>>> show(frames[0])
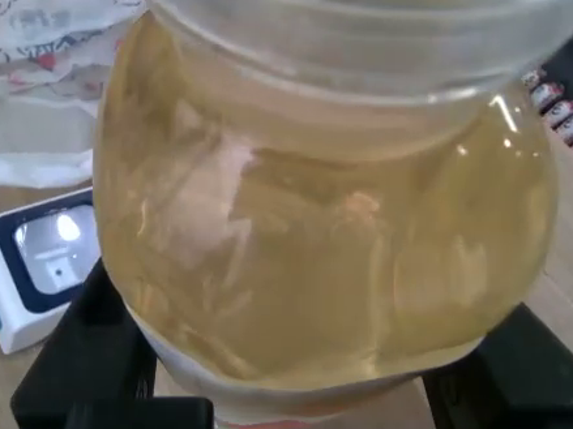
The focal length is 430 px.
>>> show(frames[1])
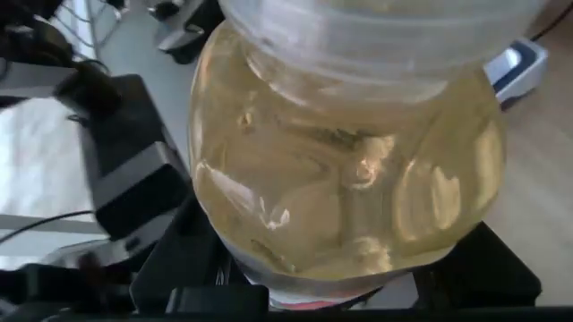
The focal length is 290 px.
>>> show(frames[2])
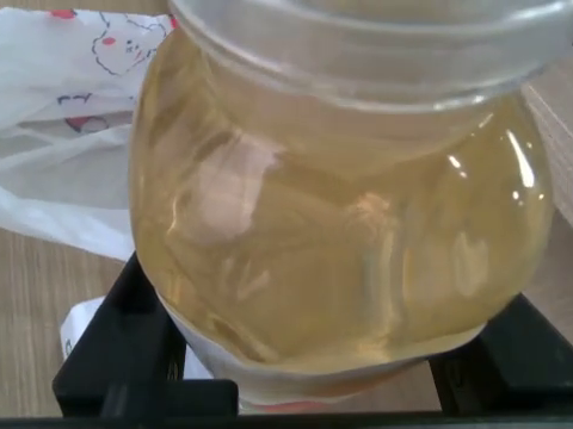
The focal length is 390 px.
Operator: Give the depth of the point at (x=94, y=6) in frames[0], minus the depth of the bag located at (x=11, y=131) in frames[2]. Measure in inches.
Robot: 4.9 inches
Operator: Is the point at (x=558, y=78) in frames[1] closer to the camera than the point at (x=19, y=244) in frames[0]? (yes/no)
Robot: no
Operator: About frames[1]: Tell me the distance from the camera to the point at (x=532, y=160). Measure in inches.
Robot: 12.8 inches
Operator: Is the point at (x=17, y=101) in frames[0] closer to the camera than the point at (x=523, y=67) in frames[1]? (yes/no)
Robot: no
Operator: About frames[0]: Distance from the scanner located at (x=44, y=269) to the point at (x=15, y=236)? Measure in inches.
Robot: 1.2 inches
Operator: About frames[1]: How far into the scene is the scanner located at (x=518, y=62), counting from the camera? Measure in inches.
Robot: 12.7 inches
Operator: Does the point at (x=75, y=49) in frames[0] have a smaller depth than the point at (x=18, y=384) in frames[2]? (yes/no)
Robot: no
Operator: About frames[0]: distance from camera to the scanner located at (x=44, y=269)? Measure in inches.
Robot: 11.2 inches
